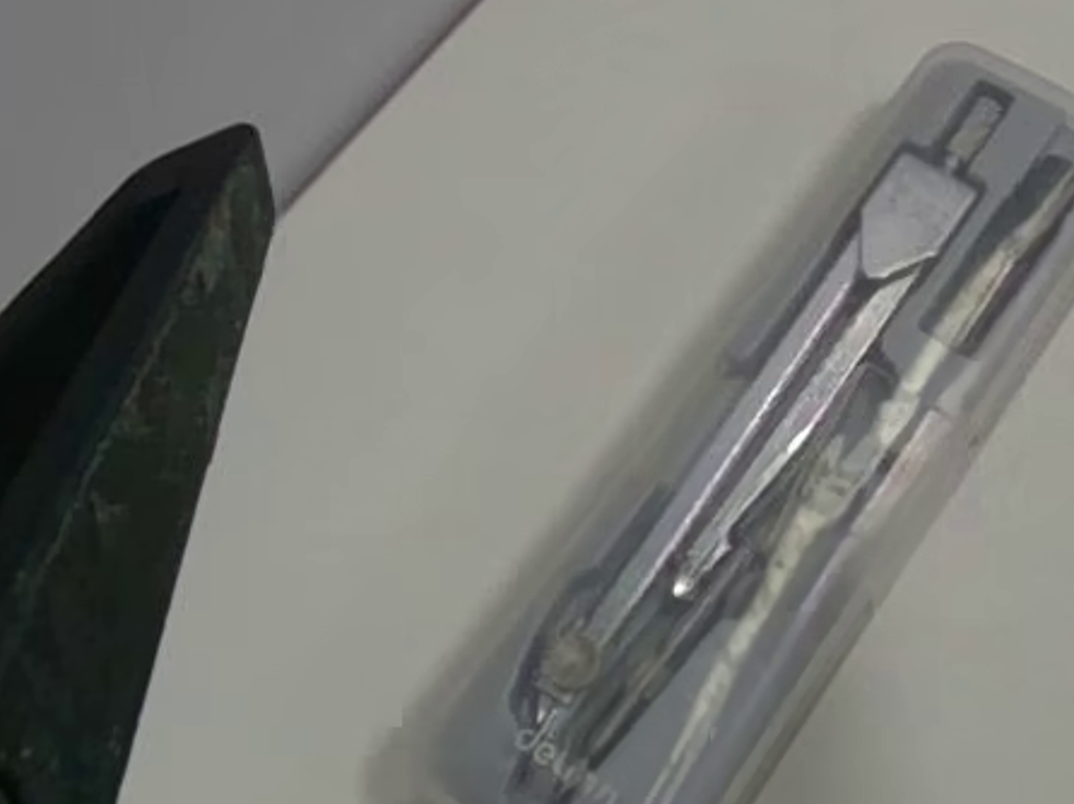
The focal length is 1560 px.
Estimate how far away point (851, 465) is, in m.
0.220
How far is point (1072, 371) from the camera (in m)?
0.232
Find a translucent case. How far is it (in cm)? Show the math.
Position in the image: (641, 684)
Endpoints: (680, 406), (905, 556)
Apparent size = sqrt((905 - 680)**2 + (556 - 406)**2) = 270 px
True size ~ 3.8 cm
Depth = focal length * true size / apparent size = 1560 * 3.8 / 270 = 22.0 cm
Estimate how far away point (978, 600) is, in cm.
21.6
